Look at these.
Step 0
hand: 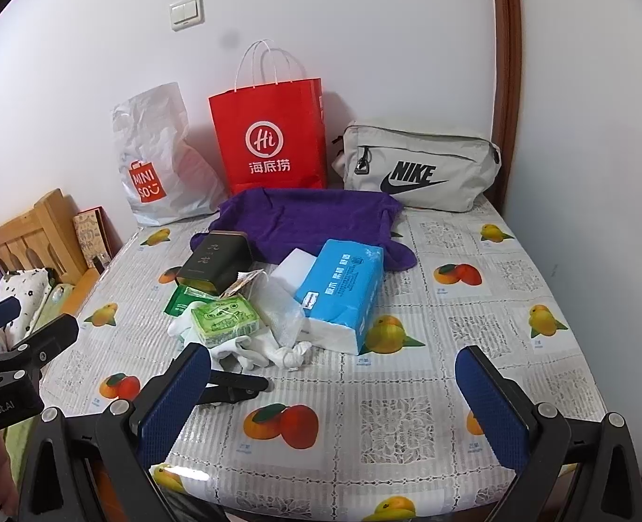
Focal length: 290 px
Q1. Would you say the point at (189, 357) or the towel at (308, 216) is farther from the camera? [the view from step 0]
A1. the towel at (308, 216)

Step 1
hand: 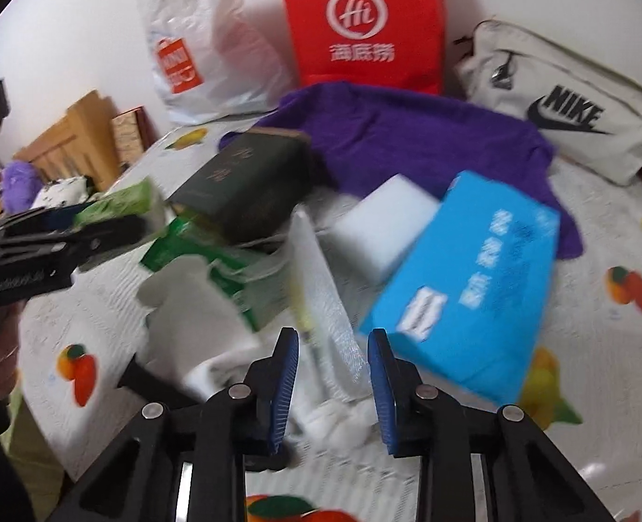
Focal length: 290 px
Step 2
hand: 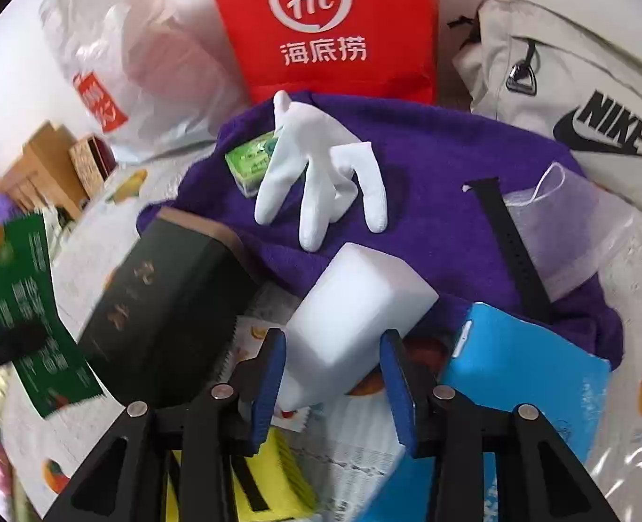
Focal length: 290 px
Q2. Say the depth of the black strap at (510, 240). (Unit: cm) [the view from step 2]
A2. 18.1 cm

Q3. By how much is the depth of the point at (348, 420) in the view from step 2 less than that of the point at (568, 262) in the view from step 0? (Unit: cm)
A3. 31.3 cm

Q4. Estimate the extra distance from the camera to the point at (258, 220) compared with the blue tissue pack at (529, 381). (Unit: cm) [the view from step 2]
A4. 13.3 cm

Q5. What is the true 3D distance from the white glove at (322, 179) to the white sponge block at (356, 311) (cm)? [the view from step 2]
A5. 12.3 cm

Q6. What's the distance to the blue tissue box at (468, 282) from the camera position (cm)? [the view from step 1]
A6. 13.4 cm

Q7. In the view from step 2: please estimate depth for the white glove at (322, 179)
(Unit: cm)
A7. 20.2 cm

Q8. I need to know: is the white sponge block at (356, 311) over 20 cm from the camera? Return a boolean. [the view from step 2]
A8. false

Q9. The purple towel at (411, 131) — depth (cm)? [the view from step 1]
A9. 33.5 cm

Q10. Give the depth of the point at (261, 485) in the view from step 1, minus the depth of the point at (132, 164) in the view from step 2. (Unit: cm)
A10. -24.3 cm

